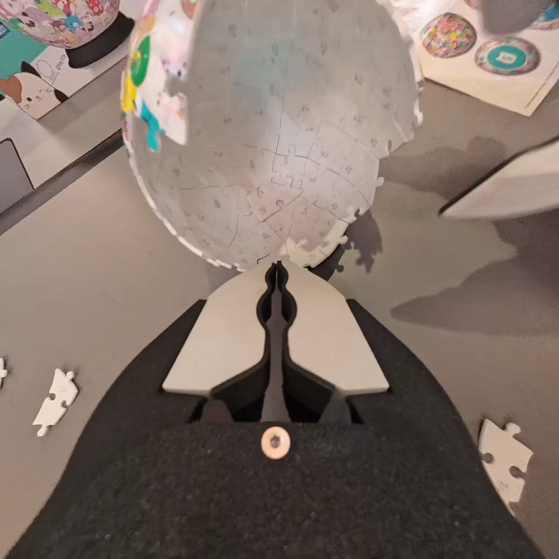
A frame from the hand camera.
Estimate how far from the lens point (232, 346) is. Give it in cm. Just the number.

7.5

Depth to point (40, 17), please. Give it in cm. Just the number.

21.3

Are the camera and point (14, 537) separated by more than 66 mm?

Yes.

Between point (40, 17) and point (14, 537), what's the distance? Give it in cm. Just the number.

42.0

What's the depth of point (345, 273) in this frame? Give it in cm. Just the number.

17.0

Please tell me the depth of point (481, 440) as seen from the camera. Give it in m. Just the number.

0.134

